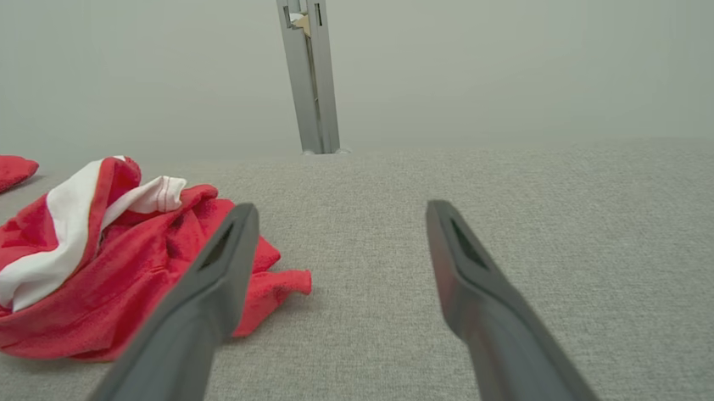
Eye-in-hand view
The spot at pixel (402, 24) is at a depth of 67.3 cm.
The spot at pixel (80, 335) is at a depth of 22.8 cm.
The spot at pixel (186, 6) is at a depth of 68.0 cm.
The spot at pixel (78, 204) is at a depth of 22.8 cm.
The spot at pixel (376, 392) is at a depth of 21.9 cm.
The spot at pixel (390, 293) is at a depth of 27.3 cm.
